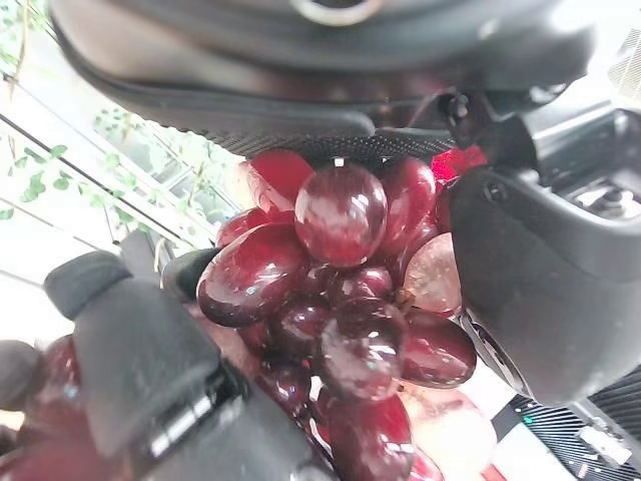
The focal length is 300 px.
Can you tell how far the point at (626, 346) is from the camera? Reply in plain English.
The depth is 5.6 centimetres.
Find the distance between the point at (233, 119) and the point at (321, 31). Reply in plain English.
Just about 2.2 centimetres.
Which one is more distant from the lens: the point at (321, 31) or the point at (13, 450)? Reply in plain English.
My answer is the point at (13, 450).
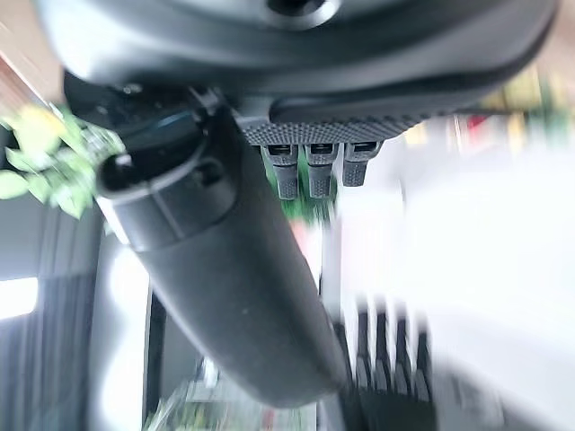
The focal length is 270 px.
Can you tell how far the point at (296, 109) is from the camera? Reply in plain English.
The depth is 5.5 centimetres.
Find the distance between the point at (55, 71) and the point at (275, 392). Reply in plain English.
Just about 38.2 centimetres.
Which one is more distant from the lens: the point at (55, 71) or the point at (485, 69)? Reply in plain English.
My answer is the point at (55, 71).
